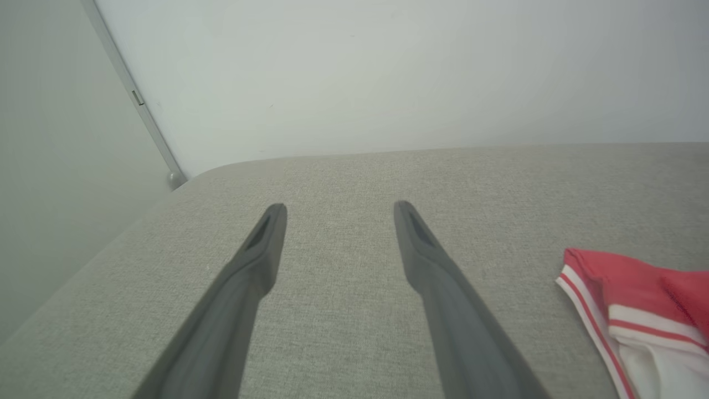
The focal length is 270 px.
Operator: which is nearer, point (283, 310) or point (120, 249)
Robot: point (283, 310)
Operator: which is nearer, point (139, 328) or point (219, 132)
Robot: point (139, 328)
Operator: which is nearer, point (278, 194) or point (238, 71)
Robot: point (278, 194)
Operator: Could you check if point (241, 306) is closer to the camera than 3.4 cm?
Robot: nope
Operator: Next, the distance between point (219, 132) and point (139, 328). Use cm. Just the number.
Robot: 58.2
Operator: Measure point (278, 194) to point (283, 310), straight line. Use cm. Just the number.
Robot: 17.7
Operator: Straight-line distance, point (241, 306) to point (120, 249), in cm? Just the number.
Robot: 35.0
